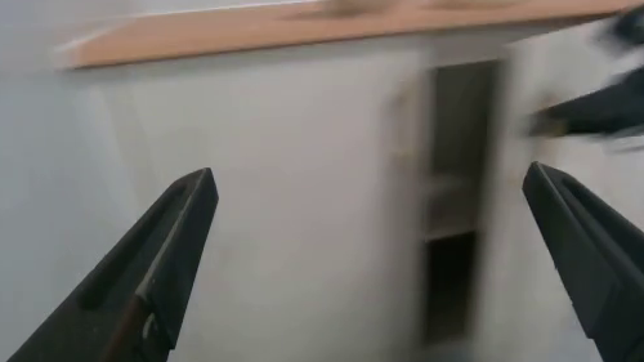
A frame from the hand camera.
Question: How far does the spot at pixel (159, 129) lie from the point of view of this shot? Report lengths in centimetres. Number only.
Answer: 60.1

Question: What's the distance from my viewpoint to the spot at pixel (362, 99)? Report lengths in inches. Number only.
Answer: 25.8

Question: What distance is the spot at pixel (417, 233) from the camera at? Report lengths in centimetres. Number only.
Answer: 79.7

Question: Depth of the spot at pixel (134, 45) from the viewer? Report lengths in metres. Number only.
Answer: 0.546

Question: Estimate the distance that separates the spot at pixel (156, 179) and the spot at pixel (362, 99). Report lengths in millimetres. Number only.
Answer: 330

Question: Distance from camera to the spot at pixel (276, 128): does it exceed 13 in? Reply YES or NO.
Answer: YES

